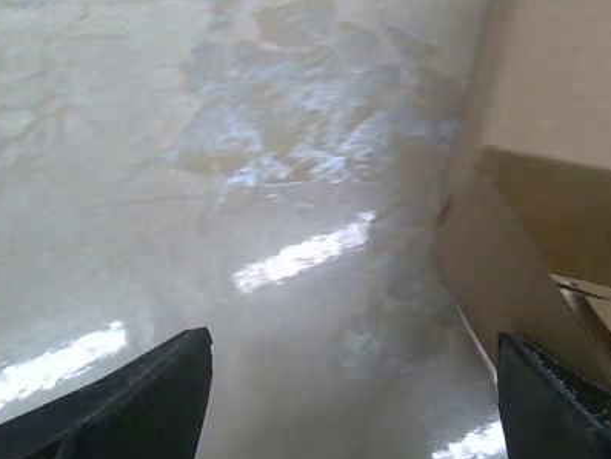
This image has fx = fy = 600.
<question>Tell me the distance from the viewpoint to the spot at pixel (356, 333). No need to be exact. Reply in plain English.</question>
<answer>The spot at pixel (356, 333) is at a depth of 0.19 m.</answer>
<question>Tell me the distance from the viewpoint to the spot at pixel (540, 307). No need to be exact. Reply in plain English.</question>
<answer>The spot at pixel (540, 307) is at a depth of 0.12 m.</answer>
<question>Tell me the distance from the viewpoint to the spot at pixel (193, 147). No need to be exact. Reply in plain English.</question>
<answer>The spot at pixel (193, 147) is at a depth of 0.20 m.</answer>
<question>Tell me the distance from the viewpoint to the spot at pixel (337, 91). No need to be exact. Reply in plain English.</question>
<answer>The spot at pixel (337, 91) is at a depth of 0.21 m.</answer>
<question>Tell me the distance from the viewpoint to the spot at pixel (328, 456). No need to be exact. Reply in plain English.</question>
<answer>The spot at pixel (328, 456) is at a depth of 0.18 m.</answer>
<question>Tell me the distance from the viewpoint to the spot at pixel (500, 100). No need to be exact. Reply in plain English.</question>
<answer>The spot at pixel (500, 100) is at a depth of 0.11 m.</answer>
